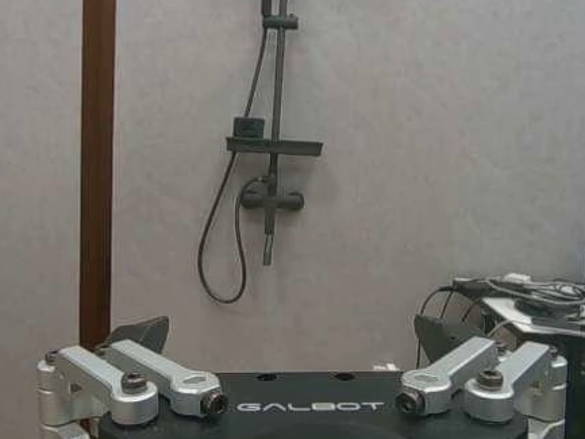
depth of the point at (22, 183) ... 1.66 m.
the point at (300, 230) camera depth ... 1.67 m.
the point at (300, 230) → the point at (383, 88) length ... 0.50 m.
